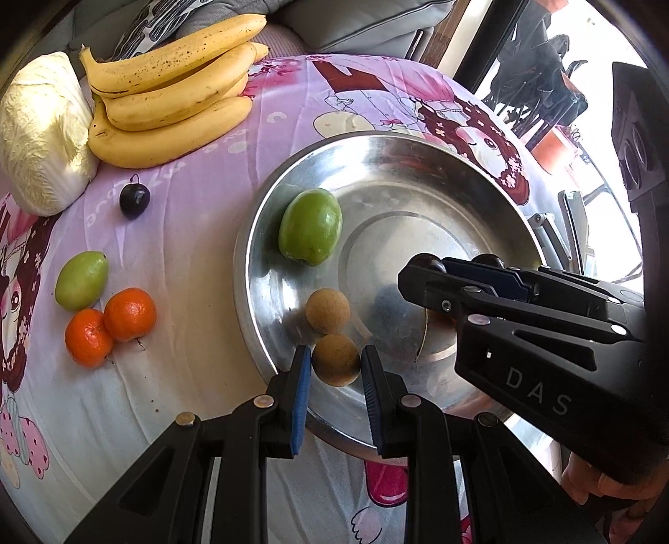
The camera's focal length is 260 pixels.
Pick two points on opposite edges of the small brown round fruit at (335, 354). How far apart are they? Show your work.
Physical span ≈ 2.7 cm
Edge pixels: (335, 333), (337, 387)
Apparent span = √((337 - 335)² + (387 - 333)²) = 54 px
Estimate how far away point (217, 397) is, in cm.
12.9
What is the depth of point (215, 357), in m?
0.14
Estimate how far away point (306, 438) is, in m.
0.13
